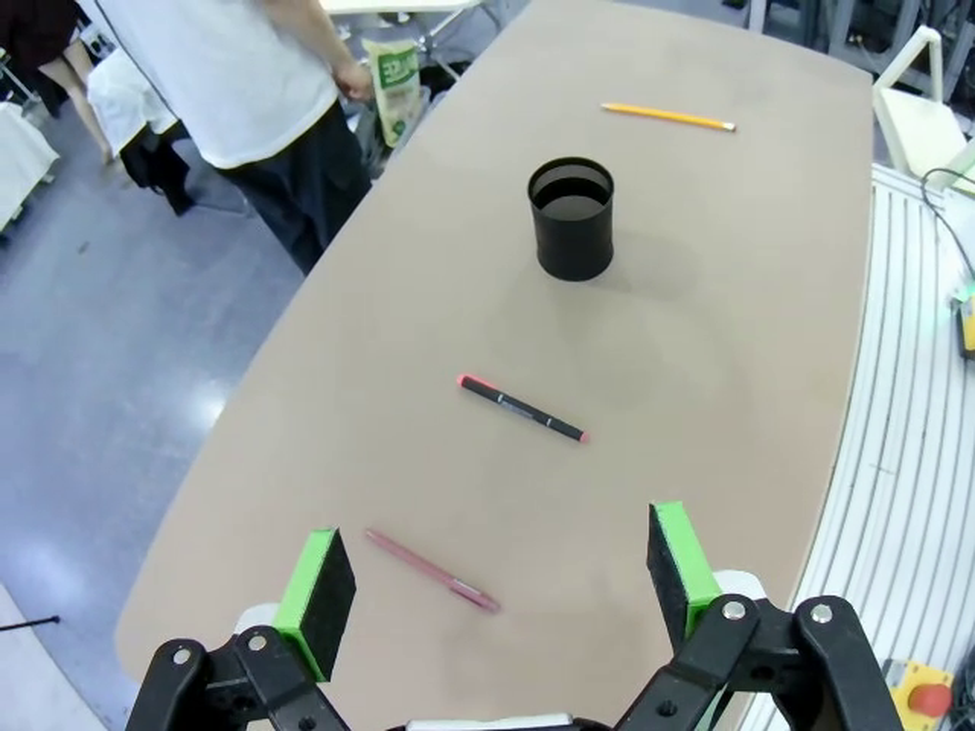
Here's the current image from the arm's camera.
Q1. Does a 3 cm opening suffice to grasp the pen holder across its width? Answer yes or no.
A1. no

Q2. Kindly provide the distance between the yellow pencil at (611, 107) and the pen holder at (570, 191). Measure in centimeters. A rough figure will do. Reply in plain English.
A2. From the yellow pencil at (611, 107) to the pen holder at (570, 191) it is 23 cm.

